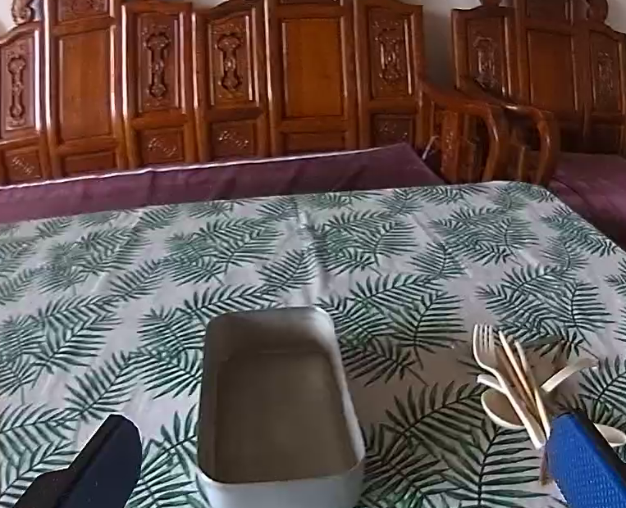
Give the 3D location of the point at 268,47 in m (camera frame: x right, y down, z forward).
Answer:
(-0.138, -0.616, 1.418)

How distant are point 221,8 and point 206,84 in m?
0.24

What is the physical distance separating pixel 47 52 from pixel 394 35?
3.582 ft

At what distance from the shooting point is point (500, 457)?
0.38 metres

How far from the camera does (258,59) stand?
1.43 meters

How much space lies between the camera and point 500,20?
144.8cm

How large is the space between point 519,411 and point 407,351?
149 millimetres

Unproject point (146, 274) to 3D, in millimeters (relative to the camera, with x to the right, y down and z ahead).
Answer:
(-230, 26, 671)

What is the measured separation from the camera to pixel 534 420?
387 millimetres

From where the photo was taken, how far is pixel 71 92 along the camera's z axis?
4.563 ft

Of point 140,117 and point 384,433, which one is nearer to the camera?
point 384,433

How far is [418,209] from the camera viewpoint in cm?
84.0

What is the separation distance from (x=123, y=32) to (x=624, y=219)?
1489 millimetres

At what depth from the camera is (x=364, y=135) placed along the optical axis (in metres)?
1.51

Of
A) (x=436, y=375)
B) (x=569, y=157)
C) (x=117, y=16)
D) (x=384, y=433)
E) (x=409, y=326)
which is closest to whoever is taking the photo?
(x=384, y=433)

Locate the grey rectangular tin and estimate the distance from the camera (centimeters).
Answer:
(276,415), 44.0 centimeters

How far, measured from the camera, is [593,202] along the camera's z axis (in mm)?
1085

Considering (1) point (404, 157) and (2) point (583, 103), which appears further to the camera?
(2) point (583, 103)
